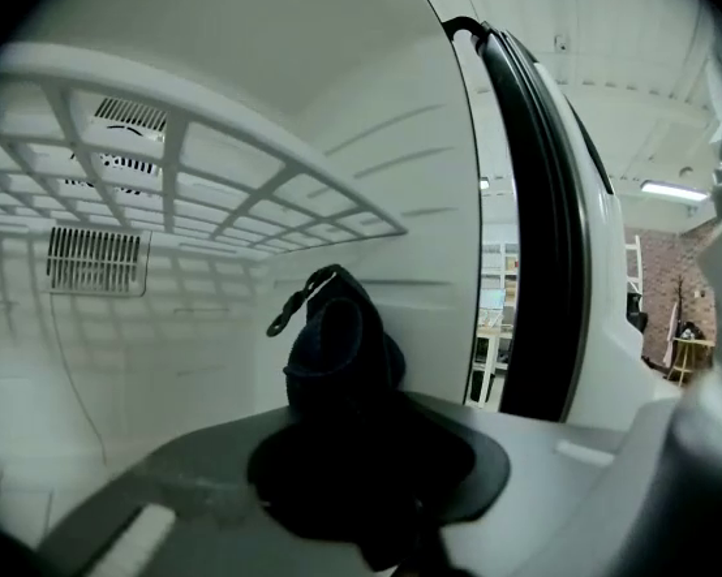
**Determine the distance from the dark bunched cloth at [336, 351] to the spot at [284, 279]. (Unit: inches)**
I'd say 4.5 in.

**in the picture how much farther away the spot at [245, 401] is than the dark bunched cloth at [336, 351]
(Unit: inches)**
3.7 in, approximately.

**Now determine: the spot at [209, 283] or the spot at [469, 121], which is farther from the camera?**
My answer is the spot at [209, 283].

**I want to know how far the spot at [418, 206] is from the spot at [469, 121]. (Unit: inches)**
About 2.6 in apart.

**I'd like the distance from the camera to the spot at [447, 364]. (Unit: inches)**
Roughly 3.6 in.

**The spot at [418, 206] is it farther from camera than the spot at [248, 397]?**
nope

**Estimate the camera's range to the spot at [284, 279]. (Unit: inches)**
The spot at [284, 279] sits about 7.2 in away.

